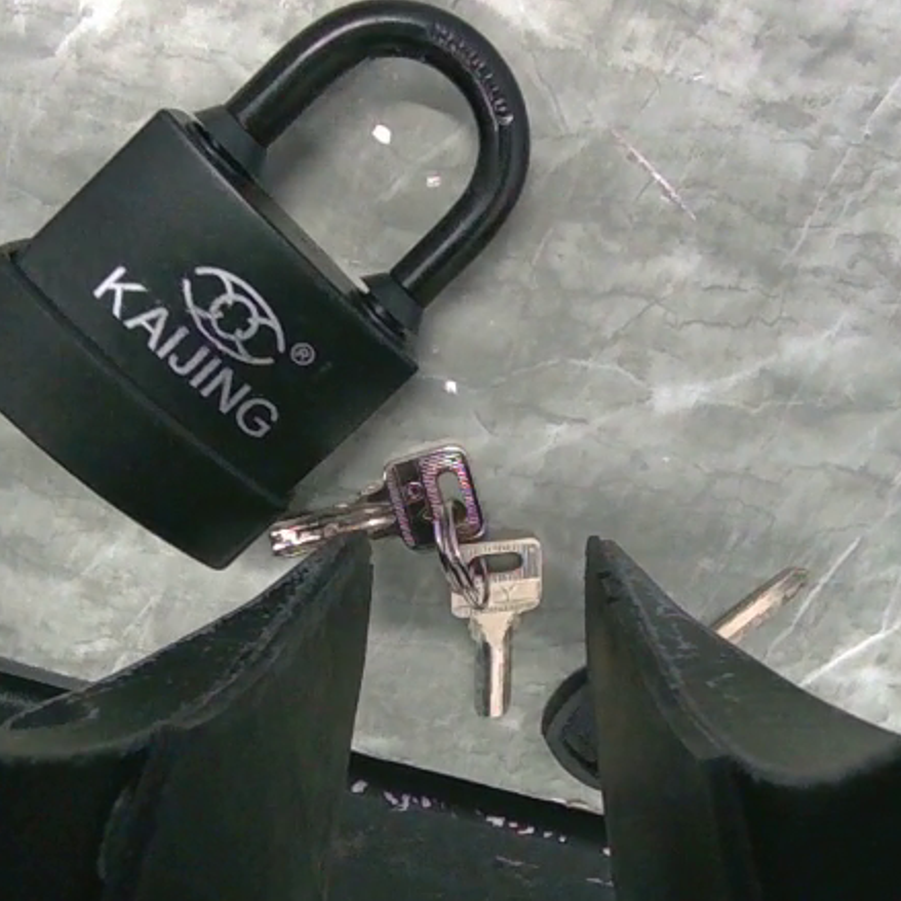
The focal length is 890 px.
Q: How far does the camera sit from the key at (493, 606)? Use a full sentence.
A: The key at (493, 606) appears at a camera distance of 17.4 centimetres.
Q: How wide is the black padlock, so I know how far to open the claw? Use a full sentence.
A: Width-wise, the black padlock comes in at 5.1 centimetres.
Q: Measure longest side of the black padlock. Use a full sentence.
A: The maximum extent of the black padlock is roughly 8.8 centimetres.
